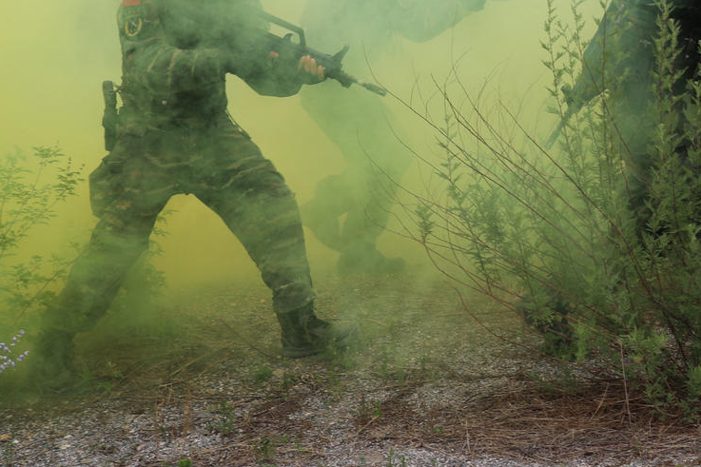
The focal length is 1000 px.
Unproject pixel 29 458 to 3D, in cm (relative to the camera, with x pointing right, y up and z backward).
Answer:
(-101, -71, -339)

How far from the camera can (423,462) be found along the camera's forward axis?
118 inches

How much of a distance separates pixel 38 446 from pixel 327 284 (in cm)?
193

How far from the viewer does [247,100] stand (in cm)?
644

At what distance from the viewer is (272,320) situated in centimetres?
468

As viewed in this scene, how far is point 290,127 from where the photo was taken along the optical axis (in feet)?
20.5

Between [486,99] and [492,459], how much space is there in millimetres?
3212

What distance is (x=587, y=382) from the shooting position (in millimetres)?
3308

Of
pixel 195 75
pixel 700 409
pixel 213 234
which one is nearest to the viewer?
pixel 700 409

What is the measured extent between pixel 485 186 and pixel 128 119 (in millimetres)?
1378

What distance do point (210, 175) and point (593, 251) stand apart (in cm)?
154

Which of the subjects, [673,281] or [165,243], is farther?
[165,243]

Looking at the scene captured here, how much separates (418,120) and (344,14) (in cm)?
87

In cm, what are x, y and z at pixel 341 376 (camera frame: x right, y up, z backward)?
(-2, -53, -385)

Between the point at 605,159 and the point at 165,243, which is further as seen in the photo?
the point at 165,243

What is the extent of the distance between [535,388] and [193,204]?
3545 mm

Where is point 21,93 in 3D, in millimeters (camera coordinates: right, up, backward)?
(-2025, 880, -6382)

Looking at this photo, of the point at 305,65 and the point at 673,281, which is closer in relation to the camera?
the point at 673,281

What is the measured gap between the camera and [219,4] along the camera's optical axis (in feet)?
12.7

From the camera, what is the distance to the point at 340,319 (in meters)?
4.53

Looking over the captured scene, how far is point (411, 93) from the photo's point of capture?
5.89 meters

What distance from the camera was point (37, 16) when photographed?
6794mm

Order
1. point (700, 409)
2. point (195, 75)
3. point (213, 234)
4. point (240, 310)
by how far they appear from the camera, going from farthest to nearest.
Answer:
point (213, 234)
point (240, 310)
point (195, 75)
point (700, 409)
